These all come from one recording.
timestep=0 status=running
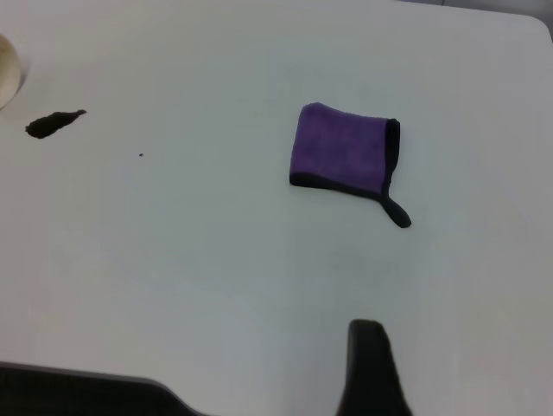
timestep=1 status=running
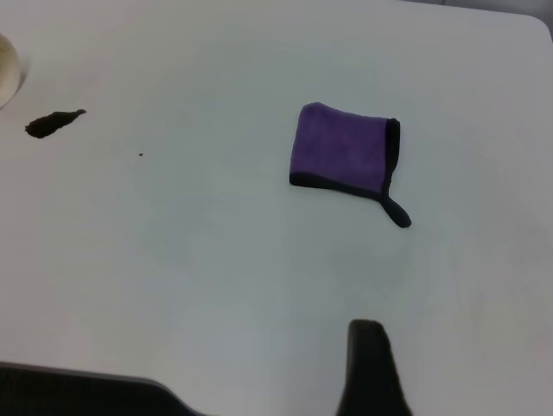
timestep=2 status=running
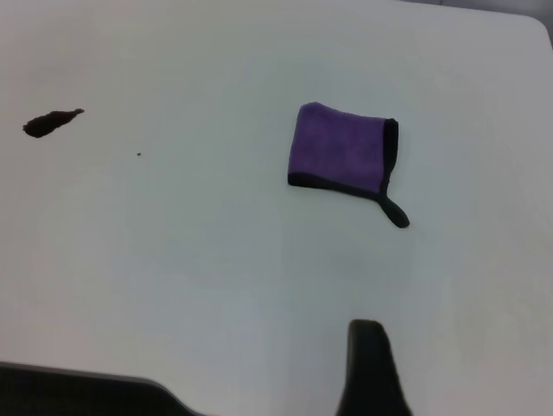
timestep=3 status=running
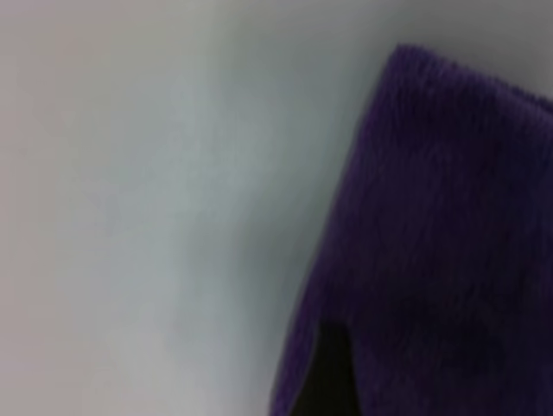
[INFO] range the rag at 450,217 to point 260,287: 57 mm
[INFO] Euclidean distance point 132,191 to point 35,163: 27 mm
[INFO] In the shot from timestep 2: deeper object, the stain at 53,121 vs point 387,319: the stain at 53,121
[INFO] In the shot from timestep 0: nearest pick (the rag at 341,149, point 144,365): point 144,365
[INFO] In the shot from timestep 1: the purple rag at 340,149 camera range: 588 mm
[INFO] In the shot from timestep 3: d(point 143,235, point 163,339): 32 mm
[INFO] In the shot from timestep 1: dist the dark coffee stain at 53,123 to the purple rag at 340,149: 331 mm
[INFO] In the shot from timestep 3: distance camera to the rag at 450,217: 143 mm
